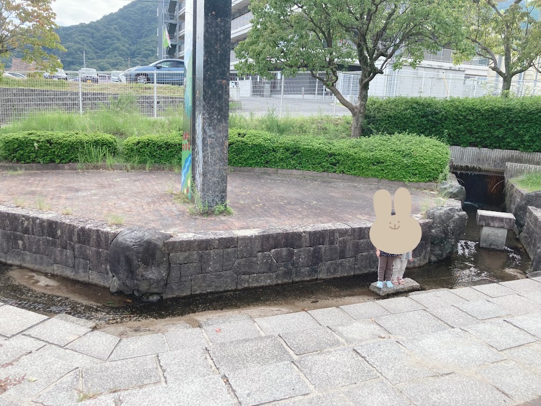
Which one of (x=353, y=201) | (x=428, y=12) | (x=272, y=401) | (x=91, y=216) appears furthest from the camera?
(x=428, y=12)

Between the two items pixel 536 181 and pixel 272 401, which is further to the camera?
pixel 536 181

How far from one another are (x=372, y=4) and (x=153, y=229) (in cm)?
785

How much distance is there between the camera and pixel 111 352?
372 centimetres

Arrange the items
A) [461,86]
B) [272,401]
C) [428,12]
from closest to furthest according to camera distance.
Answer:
[272,401] → [428,12] → [461,86]

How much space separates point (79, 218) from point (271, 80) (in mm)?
9392

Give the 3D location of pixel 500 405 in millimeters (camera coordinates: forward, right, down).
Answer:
(2969, 1593, 1399)

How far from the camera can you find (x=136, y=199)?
7.66m

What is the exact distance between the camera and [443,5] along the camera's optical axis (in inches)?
395

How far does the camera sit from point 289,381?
3.14 m

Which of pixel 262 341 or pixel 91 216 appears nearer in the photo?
pixel 262 341

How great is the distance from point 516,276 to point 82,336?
6.53m

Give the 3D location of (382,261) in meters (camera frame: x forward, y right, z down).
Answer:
(5.77, 1.50, 0.78)

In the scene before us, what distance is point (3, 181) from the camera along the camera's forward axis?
28.1ft

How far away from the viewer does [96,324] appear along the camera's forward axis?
481 cm

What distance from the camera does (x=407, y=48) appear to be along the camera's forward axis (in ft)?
36.7

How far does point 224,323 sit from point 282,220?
2.67 meters

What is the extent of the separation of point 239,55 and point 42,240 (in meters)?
7.76

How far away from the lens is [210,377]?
3150mm

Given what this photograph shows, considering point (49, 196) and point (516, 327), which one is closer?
point (516, 327)

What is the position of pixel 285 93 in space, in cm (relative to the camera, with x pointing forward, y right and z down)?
(1479, 52, -377)

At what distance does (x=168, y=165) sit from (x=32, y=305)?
18.7 feet

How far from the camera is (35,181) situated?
8.72 metres
